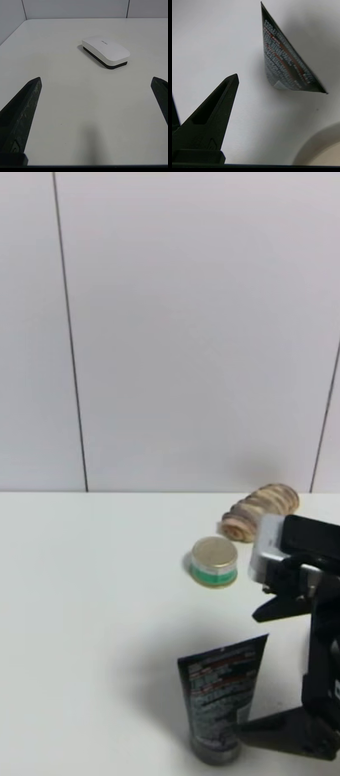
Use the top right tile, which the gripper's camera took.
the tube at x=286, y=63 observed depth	12.8 cm
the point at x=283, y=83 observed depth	15.7 cm
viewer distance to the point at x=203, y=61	24.8 cm
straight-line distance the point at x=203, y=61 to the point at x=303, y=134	18.9 cm
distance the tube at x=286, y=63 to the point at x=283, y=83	3.4 cm
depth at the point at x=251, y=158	22.7 cm
